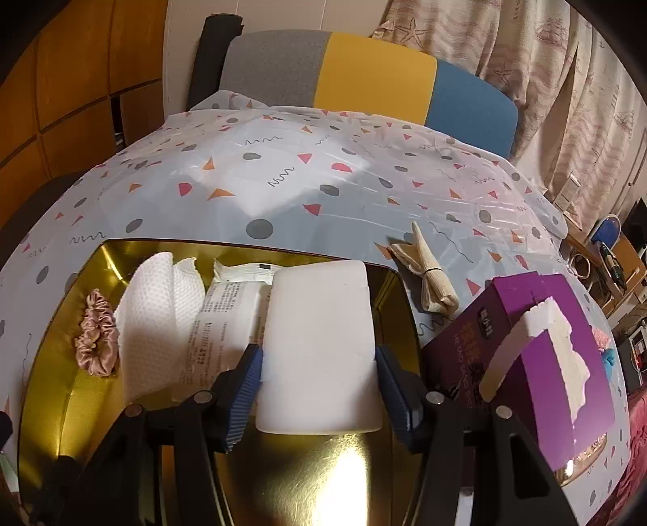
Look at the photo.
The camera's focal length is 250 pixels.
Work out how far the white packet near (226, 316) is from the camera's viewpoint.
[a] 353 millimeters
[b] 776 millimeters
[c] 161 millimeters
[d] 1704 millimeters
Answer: [c] 161 millimeters
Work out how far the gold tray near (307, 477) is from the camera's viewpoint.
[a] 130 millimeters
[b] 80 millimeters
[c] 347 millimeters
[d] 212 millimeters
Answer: [a] 130 millimeters
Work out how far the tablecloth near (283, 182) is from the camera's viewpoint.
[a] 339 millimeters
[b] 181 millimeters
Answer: [a] 339 millimeters
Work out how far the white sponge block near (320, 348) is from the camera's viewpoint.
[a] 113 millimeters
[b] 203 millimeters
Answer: [a] 113 millimeters
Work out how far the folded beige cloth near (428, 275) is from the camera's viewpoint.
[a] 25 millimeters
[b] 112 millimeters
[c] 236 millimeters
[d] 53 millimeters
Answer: [c] 236 millimeters
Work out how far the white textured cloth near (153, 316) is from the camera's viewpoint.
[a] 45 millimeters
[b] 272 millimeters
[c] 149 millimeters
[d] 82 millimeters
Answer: [c] 149 millimeters
